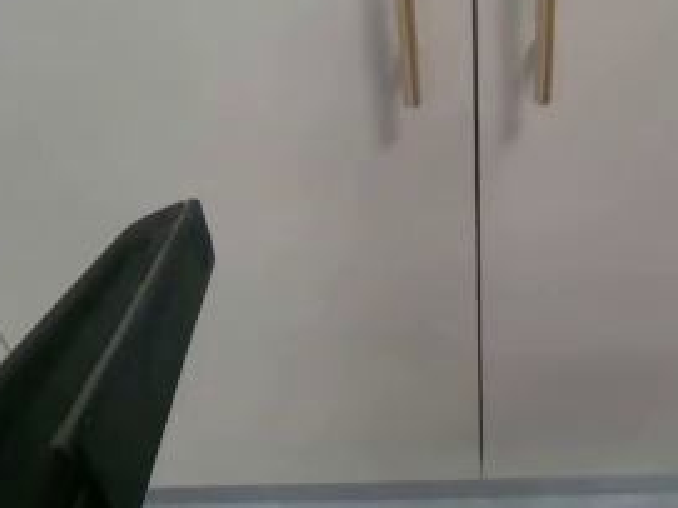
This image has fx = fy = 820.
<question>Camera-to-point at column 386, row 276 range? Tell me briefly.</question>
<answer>It's roughly 24.1 inches from the lens.</answer>
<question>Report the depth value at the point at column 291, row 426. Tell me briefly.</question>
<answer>About 29.6 inches.</answer>
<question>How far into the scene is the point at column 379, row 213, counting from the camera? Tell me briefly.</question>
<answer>22.6 inches.</answer>
